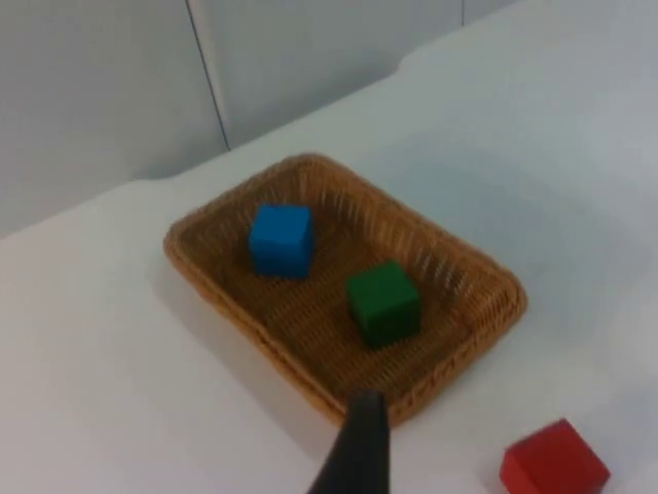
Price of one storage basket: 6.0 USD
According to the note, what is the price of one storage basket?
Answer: One storage basket costs 6.0 USD.
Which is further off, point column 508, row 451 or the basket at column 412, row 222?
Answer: the basket at column 412, row 222
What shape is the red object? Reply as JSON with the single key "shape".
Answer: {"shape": "cube"}
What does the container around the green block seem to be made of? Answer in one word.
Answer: Wicker
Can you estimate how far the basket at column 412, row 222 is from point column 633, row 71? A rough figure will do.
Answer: about 45 centimeters
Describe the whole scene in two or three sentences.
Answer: A brown woven basket sits on a white surface, holding a blue cube and a green cube. A red block lies outside the basket toward the lower right. A dark, blurry object pokes in at the bottom edge, and pale grey panels stand in the background.
